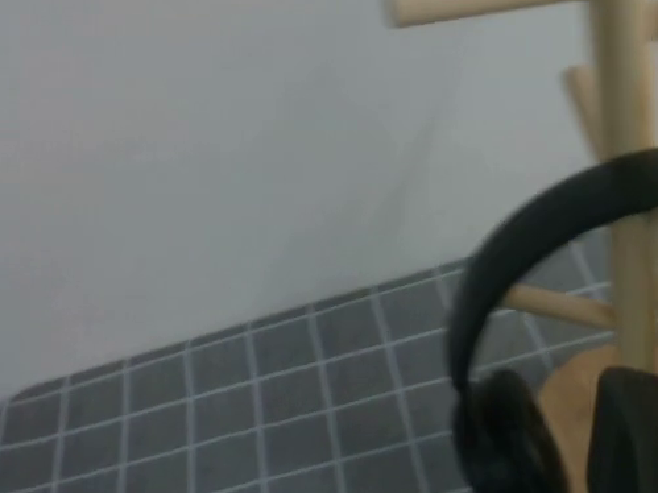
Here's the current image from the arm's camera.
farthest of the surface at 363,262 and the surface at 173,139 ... the surface at 363,262
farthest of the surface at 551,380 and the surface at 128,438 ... the surface at 128,438
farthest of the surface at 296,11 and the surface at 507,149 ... the surface at 507,149
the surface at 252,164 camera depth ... 52.2 centimeters
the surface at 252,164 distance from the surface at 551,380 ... 23.4 centimeters
